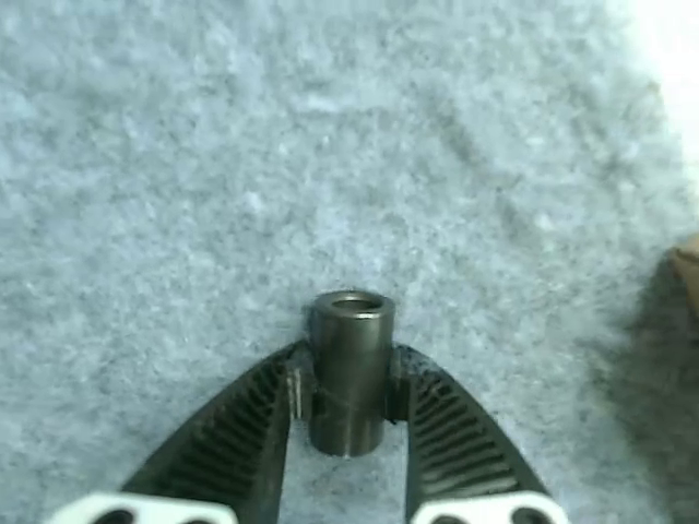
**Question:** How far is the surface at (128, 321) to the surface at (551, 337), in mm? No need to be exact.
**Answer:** 103

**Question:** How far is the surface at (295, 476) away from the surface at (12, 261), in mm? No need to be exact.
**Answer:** 87

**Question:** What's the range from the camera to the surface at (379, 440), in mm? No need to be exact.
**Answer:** 114

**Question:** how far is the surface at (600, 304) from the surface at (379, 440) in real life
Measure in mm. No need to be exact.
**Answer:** 62

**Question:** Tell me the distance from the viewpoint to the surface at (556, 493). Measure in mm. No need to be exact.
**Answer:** 132

